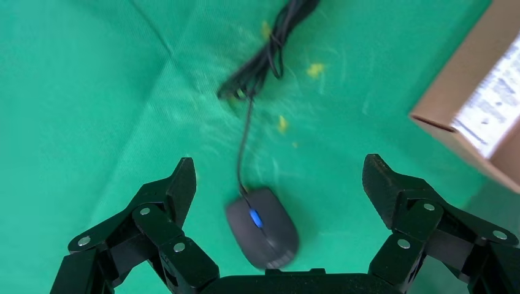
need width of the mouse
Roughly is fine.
2 in wide.
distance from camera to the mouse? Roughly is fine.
Looks like 11 in.
